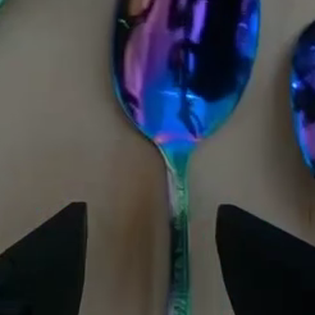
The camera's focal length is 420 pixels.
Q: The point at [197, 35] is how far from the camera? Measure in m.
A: 0.116 meters.
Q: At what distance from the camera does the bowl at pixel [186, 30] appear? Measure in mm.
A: 115 millimeters.
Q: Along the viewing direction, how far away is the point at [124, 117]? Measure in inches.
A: 4.9 inches.
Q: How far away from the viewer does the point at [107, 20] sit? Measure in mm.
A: 125 millimeters.
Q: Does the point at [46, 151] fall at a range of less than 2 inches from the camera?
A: No.
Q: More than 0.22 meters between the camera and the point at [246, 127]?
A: No.
